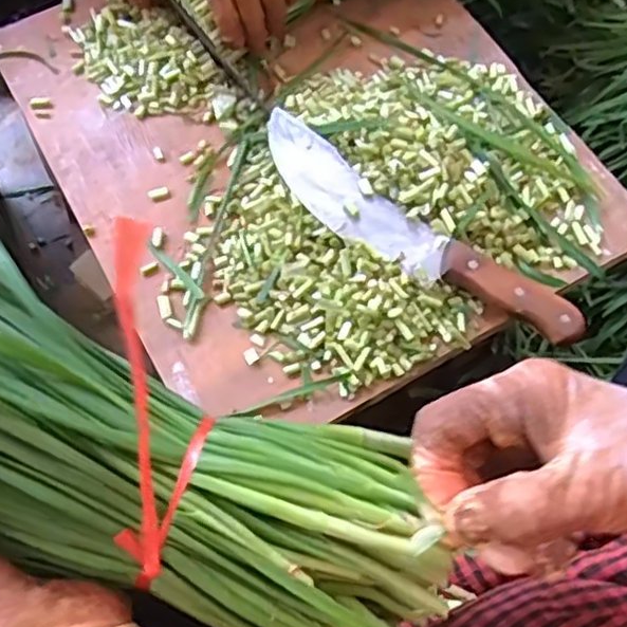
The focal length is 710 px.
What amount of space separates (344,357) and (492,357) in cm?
29.8

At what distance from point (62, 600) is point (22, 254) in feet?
2.386

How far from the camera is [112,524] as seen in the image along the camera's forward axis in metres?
0.274

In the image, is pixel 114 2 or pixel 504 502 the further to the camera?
pixel 114 2

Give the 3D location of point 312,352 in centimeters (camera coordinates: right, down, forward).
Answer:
(-0.1, 3.1, 55.4)

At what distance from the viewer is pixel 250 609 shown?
0.280 meters

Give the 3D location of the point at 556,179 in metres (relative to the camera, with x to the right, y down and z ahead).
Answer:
(0.206, -0.114, 0.600)

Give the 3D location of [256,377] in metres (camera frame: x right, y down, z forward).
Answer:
(-0.044, 0.050, 0.552)

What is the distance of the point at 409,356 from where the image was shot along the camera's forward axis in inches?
21.60

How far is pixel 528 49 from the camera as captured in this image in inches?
31.41

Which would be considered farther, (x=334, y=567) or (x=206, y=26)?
(x=206, y=26)

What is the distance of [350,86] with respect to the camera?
64.3 cm

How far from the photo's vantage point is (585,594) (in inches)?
13.83

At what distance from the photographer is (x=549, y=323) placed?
541 mm

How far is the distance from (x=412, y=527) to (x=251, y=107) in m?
0.465

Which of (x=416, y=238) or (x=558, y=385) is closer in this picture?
(x=558, y=385)

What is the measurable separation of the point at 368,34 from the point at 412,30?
4.4 cm

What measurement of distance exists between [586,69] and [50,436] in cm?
71.3

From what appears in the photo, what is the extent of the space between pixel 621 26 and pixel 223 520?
71.4 cm

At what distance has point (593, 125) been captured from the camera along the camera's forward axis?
749 millimetres

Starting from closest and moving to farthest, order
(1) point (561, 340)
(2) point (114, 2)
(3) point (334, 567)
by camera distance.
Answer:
(3) point (334, 567) → (1) point (561, 340) → (2) point (114, 2)

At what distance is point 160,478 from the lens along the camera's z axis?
28.0 centimetres

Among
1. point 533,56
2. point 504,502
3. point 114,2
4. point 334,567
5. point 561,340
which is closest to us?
point 504,502
